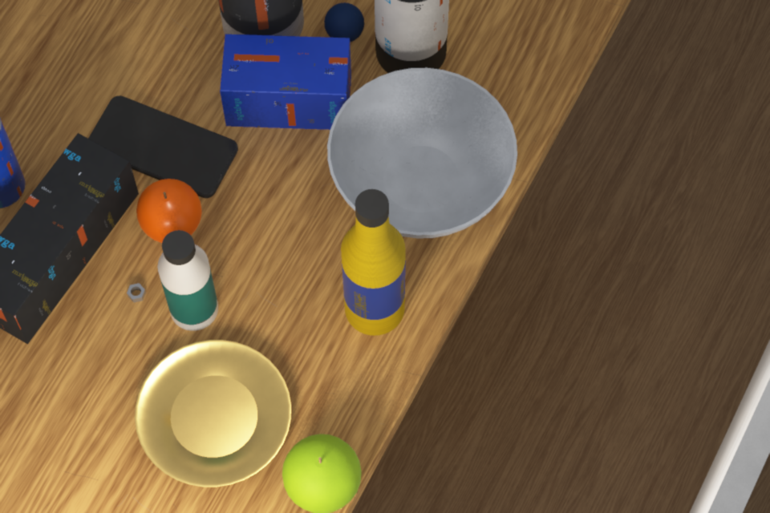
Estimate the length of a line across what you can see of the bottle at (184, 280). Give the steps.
Physical size ≈ 4.7 cm
Edges: (163, 286), (211, 274)
Size in pixels = sqrt((211 - 163)^2 + (286 - 274)^2) = 49 px
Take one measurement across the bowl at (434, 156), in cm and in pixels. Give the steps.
Physical size ≈ 18.6 cm
Edges: (341, 106), (503, 194)
Size in pixels = sqrt((503 - 341)^2 + (194 - 106)^2) = 184 px
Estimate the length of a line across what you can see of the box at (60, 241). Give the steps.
Physical size ≈ 8.9 cm
Edges: (18, 210), (87, 261)
Size in pixels = sqrt((87 - 18)^2 + (261 - 210)^2) = 86 px
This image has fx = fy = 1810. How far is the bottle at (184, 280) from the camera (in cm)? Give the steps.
Distance = focal length * physical size / size in pixels = 1810 * 4.7 / 49 = 173.6 cm
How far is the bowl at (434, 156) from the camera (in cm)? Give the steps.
Distance = focal length * physical size / size in pixels = 1810 * 18.6 / 184 = 183.0 cm
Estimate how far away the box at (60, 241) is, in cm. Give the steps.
Distance = focal length * physical size / size in pixels = 1810 * 8.9 / 86 = 187.3 cm
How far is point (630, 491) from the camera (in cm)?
241.8
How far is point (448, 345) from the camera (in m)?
2.51
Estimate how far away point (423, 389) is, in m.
2.48
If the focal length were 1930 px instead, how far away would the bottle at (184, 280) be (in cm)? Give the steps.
Distance = focal length * physical size / size in pixels = 1930 * 4.7 / 49 = 185.1 cm
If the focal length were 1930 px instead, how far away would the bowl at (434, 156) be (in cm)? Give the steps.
Distance = focal length * physical size / size in pixels = 1930 * 18.6 / 184 = 195.1 cm
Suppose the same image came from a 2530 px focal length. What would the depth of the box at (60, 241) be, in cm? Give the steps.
Distance = focal length * physical size / size in pixels = 2530 * 8.9 / 86 = 261.8 cm
